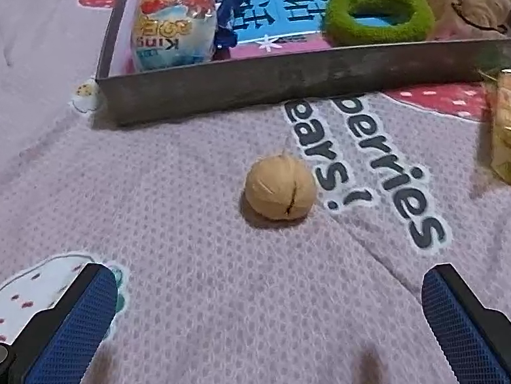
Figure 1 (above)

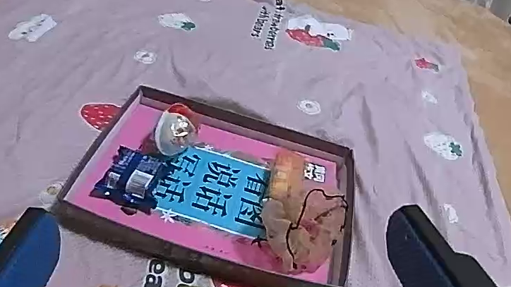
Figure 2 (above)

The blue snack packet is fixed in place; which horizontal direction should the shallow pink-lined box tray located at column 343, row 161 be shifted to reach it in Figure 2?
left

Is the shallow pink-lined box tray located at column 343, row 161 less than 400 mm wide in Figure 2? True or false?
True.

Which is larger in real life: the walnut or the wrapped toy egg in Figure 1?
wrapped toy egg

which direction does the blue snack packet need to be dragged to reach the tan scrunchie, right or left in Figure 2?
right

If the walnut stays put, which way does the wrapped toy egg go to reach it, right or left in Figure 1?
right

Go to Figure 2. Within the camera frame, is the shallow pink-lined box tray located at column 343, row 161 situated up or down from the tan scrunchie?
up

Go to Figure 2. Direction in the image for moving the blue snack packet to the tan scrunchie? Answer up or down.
down

